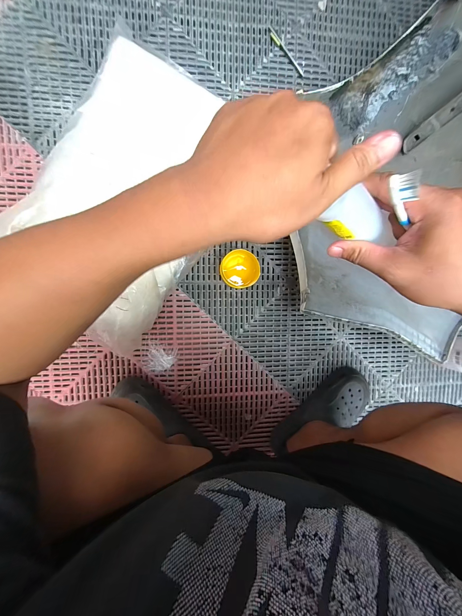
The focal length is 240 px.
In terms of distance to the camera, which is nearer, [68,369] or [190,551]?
[190,551]

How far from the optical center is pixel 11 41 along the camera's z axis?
1.600 feet

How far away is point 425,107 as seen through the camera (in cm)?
53.0

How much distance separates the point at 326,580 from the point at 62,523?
0.207 metres

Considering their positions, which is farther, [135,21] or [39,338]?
[135,21]

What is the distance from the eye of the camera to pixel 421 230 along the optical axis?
0.649 ft

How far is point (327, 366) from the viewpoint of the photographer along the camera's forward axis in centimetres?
62.9

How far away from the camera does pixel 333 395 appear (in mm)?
577

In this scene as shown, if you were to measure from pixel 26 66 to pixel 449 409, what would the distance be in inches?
37.75

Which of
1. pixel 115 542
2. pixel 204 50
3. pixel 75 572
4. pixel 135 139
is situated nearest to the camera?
pixel 75 572

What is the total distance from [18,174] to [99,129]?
0.696ft

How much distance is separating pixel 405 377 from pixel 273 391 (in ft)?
1.233

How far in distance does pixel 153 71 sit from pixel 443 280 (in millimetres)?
645

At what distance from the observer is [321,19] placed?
0.552 metres

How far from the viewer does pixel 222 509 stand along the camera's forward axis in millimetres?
215

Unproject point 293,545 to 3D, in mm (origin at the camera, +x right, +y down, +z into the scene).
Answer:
(54, 205, 205)

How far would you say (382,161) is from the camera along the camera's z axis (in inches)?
6.43

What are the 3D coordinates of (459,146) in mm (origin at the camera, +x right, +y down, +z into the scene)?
(527, -372, 550)

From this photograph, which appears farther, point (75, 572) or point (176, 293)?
point (176, 293)

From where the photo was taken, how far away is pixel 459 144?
0.548 m

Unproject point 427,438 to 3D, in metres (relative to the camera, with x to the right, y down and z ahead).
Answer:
(0.236, 0.157, 0.287)

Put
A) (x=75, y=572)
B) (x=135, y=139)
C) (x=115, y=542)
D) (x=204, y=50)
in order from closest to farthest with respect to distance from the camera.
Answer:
(x=75, y=572)
(x=115, y=542)
(x=135, y=139)
(x=204, y=50)

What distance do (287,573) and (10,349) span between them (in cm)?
25.1
